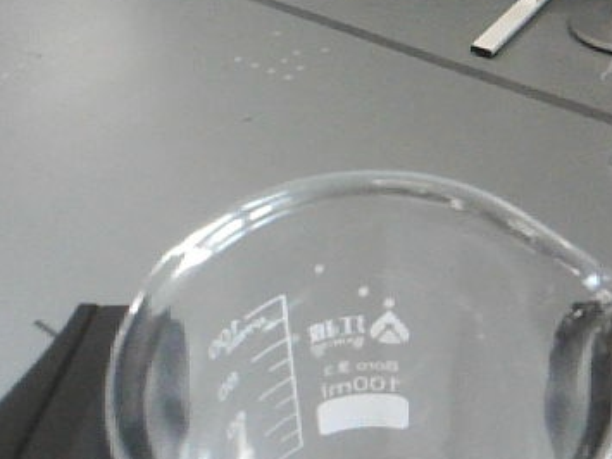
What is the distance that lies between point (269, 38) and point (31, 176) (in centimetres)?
73.6

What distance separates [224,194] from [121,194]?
0.701 ft

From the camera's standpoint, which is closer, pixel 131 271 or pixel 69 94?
pixel 131 271

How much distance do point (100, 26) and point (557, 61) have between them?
48.45 inches

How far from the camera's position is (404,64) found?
2.134m

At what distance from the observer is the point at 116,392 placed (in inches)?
4.39

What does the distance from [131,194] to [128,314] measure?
1.713 m

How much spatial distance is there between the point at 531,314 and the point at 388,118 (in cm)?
185.5

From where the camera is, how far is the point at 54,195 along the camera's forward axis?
1.808 meters

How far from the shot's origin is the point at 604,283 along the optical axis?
13.2cm

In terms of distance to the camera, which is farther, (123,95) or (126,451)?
(123,95)

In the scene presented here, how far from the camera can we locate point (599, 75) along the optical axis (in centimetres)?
205.9

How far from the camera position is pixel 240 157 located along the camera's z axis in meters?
1.877

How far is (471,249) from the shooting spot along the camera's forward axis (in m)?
0.139

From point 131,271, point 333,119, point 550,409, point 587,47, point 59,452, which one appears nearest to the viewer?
point 59,452

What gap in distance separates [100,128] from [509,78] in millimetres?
989

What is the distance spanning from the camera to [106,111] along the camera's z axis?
6.673 ft

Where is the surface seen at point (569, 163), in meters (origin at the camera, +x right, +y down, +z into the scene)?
(0.573, -0.143, 1.812)

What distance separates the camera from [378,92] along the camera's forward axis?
80.59 inches

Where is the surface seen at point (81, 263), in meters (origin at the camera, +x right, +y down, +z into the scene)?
(-0.418, 0.060, 1.659)

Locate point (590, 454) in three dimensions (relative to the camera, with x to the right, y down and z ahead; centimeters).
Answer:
(3.6, 2.8, 10.8)

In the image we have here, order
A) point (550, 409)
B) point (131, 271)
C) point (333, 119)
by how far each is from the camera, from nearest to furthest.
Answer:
point (550, 409) → point (131, 271) → point (333, 119)

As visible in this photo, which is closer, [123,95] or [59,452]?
[59,452]
